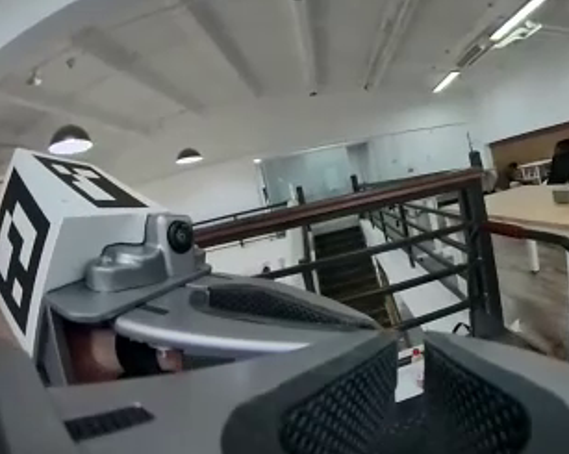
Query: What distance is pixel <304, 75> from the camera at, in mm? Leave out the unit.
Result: 5512
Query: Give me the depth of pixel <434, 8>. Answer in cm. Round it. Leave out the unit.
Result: 295
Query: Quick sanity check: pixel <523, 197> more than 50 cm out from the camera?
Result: yes
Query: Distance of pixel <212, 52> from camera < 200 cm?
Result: no
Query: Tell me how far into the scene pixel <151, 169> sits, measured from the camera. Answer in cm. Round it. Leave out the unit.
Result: 752
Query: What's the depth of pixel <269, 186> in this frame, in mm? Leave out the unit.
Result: 7291
